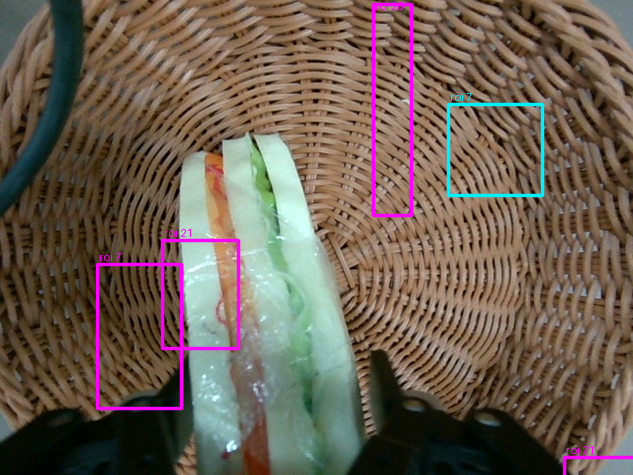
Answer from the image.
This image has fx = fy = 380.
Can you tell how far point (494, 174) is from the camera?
18.7 cm.
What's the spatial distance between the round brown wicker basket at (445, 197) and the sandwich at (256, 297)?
11.1 cm.
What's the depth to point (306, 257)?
13.6 cm.
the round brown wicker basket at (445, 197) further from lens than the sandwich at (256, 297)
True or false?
True.
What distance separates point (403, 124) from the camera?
18.4 cm.
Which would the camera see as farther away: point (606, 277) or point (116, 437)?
Point (606, 277).
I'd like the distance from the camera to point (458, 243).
19.1 cm.
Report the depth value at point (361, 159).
18.8 cm.
